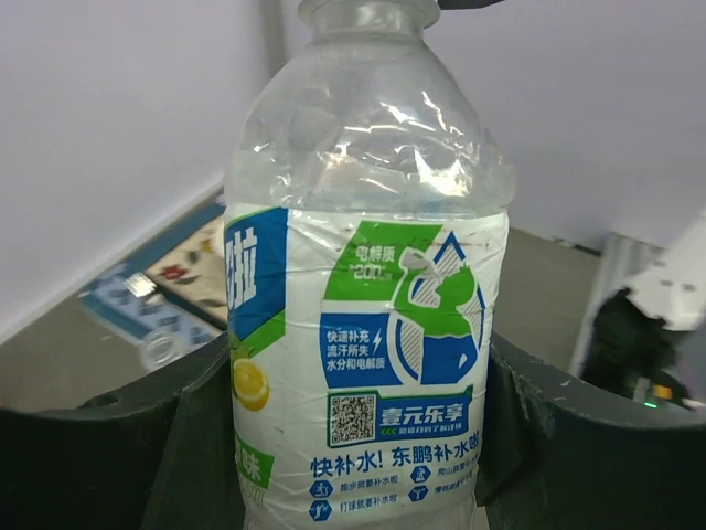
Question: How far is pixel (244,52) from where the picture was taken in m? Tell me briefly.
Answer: The scene depth at pixel (244,52) is 0.852 metres.

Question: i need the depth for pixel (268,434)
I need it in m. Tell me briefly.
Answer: From the lens, pixel (268,434) is about 0.068 metres away.

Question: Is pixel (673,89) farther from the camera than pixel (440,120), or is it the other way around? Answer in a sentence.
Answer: From the camera's viewpoint, the farther of pixel (673,89) and pixel (440,120) is pixel (673,89).

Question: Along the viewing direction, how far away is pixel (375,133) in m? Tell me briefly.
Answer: The distance from the camera to pixel (375,133) is 0.087 metres.

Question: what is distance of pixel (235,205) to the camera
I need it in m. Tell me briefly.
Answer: The depth of pixel (235,205) is 0.088 metres.

